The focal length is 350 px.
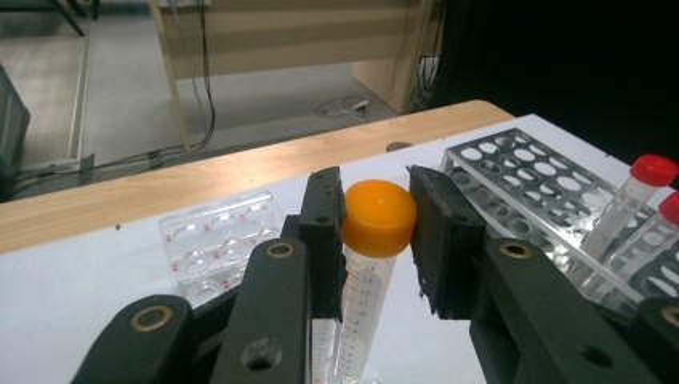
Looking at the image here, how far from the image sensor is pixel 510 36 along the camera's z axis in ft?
3.96

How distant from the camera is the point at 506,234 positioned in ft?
0.96

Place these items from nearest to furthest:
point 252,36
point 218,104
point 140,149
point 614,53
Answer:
point 614,53, point 252,36, point 140,149, point 218,104

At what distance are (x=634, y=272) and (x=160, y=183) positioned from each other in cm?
43.7

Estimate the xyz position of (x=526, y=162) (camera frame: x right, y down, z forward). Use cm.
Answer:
(17.0, -2.7, 31.6)

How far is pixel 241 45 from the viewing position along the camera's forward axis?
1370 mm

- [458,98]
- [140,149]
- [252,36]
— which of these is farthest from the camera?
[140,149]

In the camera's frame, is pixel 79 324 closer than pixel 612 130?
Yes

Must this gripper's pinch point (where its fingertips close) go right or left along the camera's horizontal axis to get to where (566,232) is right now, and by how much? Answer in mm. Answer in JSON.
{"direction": "right", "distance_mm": 156}

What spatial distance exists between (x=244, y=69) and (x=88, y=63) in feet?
4.98

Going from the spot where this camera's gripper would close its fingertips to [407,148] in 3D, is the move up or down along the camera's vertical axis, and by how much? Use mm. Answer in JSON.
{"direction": "up", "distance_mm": 64}

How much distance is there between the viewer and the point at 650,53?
846 mm

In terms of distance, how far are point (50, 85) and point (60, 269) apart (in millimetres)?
2311

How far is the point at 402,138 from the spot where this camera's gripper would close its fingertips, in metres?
0.42

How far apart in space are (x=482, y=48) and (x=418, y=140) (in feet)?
3.46

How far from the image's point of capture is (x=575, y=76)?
1028mm

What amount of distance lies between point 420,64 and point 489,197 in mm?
1630

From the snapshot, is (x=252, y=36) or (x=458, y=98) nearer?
(x=252, y=36)

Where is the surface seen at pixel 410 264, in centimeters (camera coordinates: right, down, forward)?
(6.4, 6.5, 31.0)

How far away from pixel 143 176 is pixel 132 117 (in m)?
1.64

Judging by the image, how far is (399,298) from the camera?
28.3 cm

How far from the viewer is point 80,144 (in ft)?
5.12

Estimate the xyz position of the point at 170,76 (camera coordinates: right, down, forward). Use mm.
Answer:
(-665, -458, 1362)

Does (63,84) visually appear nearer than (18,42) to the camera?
Yes

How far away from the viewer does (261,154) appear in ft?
1.49

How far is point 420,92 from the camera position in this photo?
6.083 ft

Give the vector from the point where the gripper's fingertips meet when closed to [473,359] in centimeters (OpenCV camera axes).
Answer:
(8.6, 11.8, 13.7)
